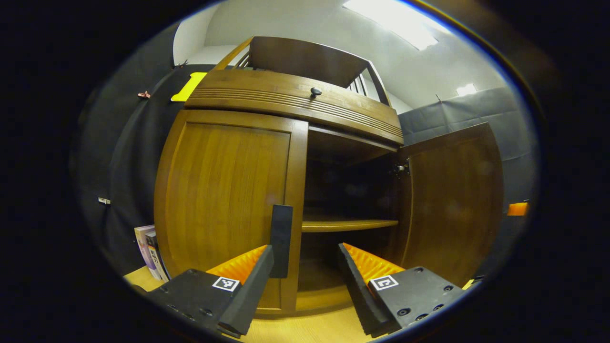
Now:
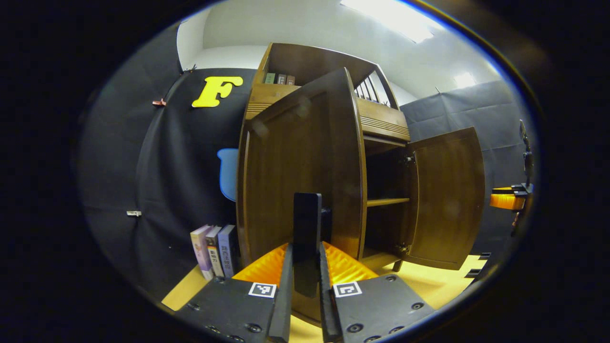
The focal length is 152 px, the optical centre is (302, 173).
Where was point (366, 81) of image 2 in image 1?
[356, 80]
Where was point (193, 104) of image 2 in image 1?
[172, 98]
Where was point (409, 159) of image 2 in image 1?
[401, 168]
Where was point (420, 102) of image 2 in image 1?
[418, 111]
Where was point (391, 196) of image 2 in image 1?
[376, 217]
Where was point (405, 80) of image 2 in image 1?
[404, 88]
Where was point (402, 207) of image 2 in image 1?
[389, 231]
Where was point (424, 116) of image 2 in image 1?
[422, 127]
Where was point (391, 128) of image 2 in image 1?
[381, 127]
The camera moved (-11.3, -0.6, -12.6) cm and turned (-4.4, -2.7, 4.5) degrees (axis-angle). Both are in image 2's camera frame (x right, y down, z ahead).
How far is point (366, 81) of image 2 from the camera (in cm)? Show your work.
Same point in image 1: (356, 80)
Lens distortion: too large to triangulate
Depth by eye: about 73.5 cm
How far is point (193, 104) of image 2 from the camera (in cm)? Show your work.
Same point in image 1: (172, 98)
Lens distortion: too large to triangulate
Depth by eye: about 66.4 cm
